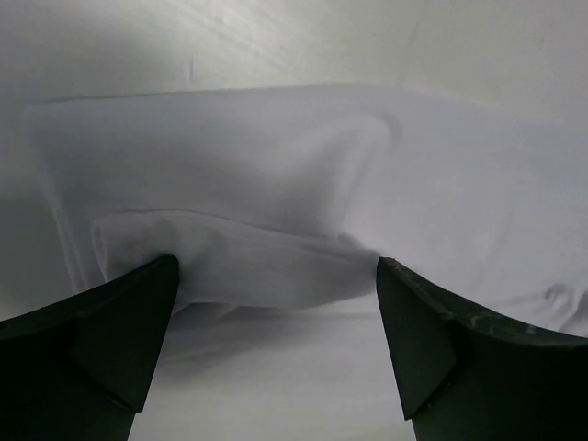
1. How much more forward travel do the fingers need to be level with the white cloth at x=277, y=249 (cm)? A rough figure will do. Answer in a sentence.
Projected onto the approach axis, the distance from the fingertips to the white cloth at x=277, y=249 comes to 1 centimetre.
